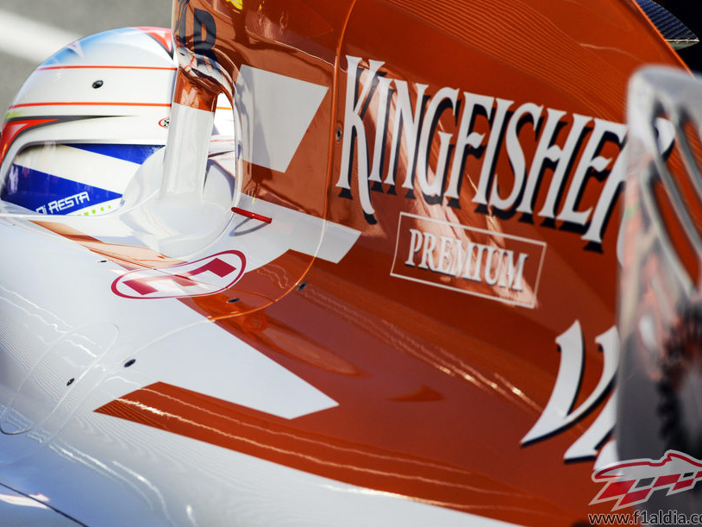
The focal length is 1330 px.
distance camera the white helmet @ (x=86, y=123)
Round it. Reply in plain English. Maybe 1.7 m.
